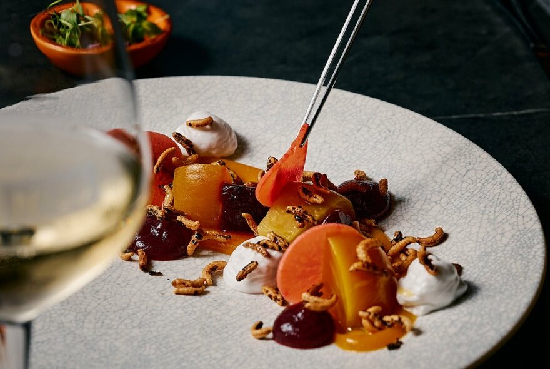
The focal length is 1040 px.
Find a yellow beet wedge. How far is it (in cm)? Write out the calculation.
Pixel: (294, 199)
Edges: (258, 224), (345, 198)
Size in pixels = sqrt((345 - 258)**2 + (224 - 198)**2) = 91 px
Real size ~ 3.3 cm
Distance = focal length * real size / size in pixels = 1040 * 3.3 / 91 = 37.7 cm
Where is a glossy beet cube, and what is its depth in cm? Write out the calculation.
Pixel: (365, 198)
Edges: (341, 183), (387, 211)
Size in pixels = sqrt((387 - 341)**2 + (211 - 183)**2) = 54 px
Real size ~ 2.0 cm
Distance = focal length * real size / size in pixels = 1040 * 2.0 / 54 = 38.5 cm
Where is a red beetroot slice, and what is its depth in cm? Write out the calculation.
Pixel: (284, 171)
Edges: (261, 202), (308, 125)
Size in pixels = sqrt((308 - 261)**2 + (202 - 125)**2) = 90 px
Real size ~ 3.3 cm
Distance = focal length * real size / size in pixels = 1040 * 3.3 / 90 = 38.1 cm
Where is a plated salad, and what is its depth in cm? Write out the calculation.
Pixel: (289, 241)
Edges: (112, 134), (444, 306)
Size in pixels = sqrt((444 - 112)**2 + (306 - 134)**2) = 374 px
Real size ~ 13.4 cm
Distance = focal length * real size / size in pixels = 1040 * 13.4 / 374 = 37.3 cm
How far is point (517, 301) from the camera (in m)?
0.335
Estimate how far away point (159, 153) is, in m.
0.416
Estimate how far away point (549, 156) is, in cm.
47.6
